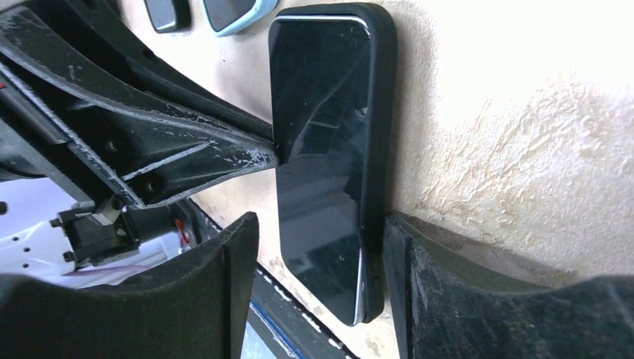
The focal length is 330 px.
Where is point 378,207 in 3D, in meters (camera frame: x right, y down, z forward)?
(0.023, 0.010, 0.137)

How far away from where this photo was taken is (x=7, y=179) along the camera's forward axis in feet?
0.592

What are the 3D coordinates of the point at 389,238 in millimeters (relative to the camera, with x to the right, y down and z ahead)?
(26, 21, 126)

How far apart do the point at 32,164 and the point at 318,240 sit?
15.2cm

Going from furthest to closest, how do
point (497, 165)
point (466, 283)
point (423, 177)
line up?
point (423, 177) → point (497, 165) → point (466, 283)

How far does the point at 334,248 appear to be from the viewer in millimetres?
161

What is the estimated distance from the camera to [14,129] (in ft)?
0.447

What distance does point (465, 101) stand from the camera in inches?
4.18

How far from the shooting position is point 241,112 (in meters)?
0.176

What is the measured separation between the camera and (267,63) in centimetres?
19.0

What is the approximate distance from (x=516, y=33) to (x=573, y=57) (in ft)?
0.052

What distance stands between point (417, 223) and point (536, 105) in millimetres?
66

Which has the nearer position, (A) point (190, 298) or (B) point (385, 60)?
(A) point (190, 298)

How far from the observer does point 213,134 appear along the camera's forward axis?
0.511ft

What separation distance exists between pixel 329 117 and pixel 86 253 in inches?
16.49

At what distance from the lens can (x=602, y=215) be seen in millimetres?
87

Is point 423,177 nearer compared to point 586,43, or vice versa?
point 586,43

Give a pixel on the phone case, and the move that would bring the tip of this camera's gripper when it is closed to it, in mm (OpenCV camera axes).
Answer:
[383, 113], offset (24, -42, -30)
